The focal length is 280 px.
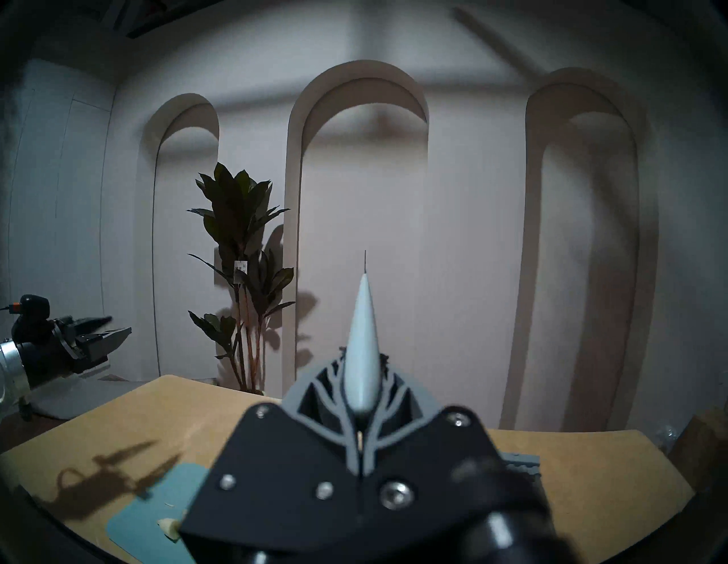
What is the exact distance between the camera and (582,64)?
1.169m

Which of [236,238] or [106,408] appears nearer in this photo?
[106,408]

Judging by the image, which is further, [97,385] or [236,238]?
[97,385]

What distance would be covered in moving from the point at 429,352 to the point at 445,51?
1670 mm

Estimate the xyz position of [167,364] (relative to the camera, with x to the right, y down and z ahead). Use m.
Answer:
(-1.612, 0.681, 2.137)

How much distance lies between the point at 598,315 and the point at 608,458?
4.629 ft

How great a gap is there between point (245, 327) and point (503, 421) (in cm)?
166.6

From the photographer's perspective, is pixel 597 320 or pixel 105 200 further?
pixel 105 200

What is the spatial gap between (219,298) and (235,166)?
0.839 metres

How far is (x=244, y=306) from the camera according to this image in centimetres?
163.4

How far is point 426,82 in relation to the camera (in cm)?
137.3

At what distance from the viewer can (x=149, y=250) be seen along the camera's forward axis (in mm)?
2041

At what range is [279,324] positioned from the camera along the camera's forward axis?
1.674m

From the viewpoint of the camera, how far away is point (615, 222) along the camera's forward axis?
138.1cm

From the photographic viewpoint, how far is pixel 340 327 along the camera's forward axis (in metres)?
1.782

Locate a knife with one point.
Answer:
(361, 339)

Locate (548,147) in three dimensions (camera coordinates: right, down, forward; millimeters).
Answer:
(1092, -781, 1437)

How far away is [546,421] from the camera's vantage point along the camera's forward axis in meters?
1.550

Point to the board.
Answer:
(137,523)
